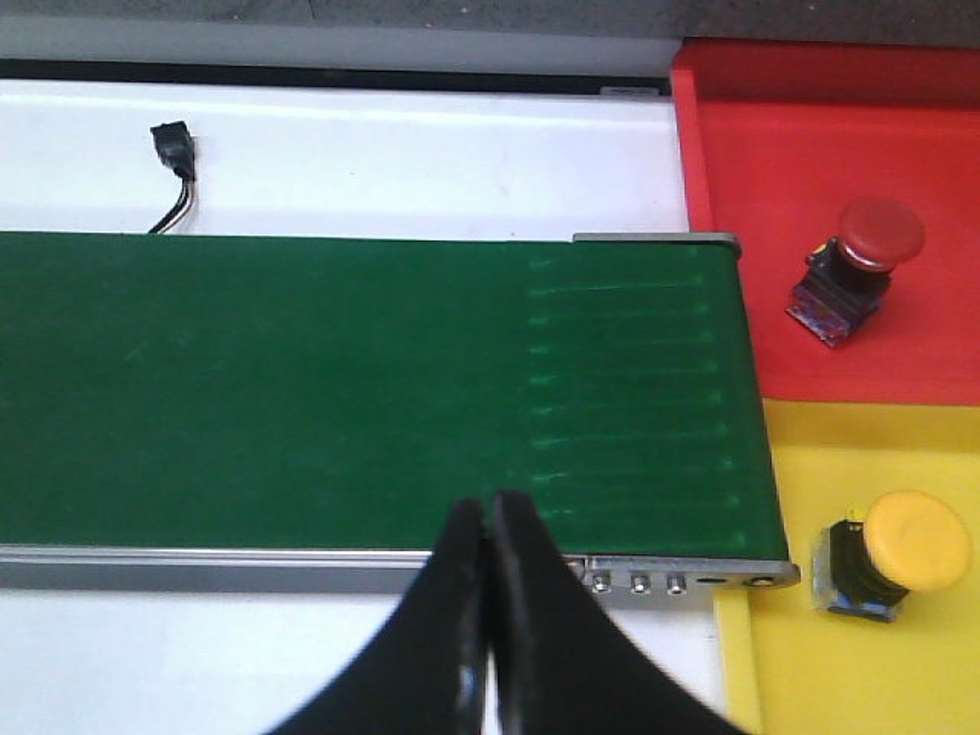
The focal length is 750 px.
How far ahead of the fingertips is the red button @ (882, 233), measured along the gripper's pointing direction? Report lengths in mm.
247mm.
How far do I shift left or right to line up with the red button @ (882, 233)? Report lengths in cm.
Right: 17.7cm.
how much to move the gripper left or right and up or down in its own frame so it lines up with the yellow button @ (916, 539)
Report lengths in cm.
Right: 15.3cm, down: 9.1cm.
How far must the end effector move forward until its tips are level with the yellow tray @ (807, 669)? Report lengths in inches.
6.3in.
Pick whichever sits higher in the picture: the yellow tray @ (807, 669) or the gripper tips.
The gripper tips.
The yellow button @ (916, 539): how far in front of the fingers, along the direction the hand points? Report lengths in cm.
13.8cm.
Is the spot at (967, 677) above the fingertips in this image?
No.
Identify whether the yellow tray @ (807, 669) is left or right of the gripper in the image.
Right.
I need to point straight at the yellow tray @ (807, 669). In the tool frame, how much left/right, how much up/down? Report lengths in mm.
Right: 134mm, down: 172mm.
